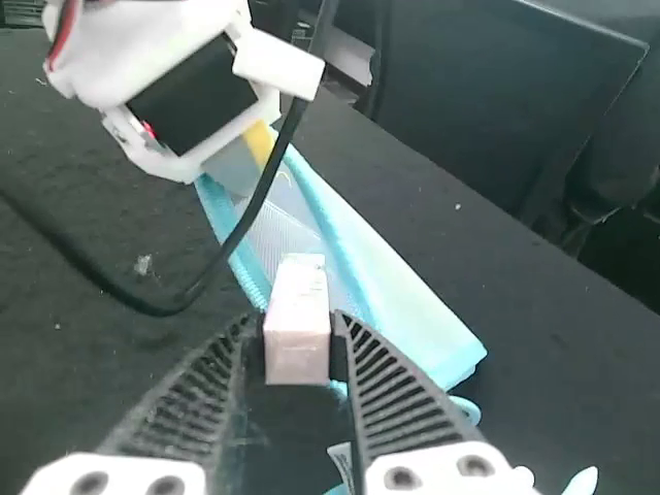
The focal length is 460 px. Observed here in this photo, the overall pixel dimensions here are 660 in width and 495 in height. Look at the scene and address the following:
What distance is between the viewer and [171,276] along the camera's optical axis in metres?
0.281

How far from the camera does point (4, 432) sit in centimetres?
19.6

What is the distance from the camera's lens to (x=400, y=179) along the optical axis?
0.439m

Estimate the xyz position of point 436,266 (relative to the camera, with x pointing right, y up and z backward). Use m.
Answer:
(0.076, -0.015, -0.359)

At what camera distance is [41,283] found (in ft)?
0.834

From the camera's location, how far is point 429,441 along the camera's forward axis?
0.084 m

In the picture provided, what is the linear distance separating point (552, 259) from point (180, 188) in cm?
31.5

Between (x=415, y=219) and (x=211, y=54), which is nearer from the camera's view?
(x=211, y=54)

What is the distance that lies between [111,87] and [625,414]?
1.106ft

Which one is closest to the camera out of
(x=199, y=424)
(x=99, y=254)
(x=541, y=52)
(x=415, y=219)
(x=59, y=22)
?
(x=199, y=424)

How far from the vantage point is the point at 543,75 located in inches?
26.17

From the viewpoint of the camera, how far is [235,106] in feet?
0.436

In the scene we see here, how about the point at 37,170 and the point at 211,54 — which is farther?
the point at 37,170

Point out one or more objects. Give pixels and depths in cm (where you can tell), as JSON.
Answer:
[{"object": "blue mesh pouch", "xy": [351, 279]}, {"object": "pale eraser", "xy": [296, 299], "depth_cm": 14.0}]

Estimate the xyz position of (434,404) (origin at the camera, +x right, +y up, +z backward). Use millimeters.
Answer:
(19, -31, -92)

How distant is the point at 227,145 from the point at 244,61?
3.5cm

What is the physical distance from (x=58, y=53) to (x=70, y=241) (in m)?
0.190

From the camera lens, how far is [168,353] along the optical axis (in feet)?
0.798
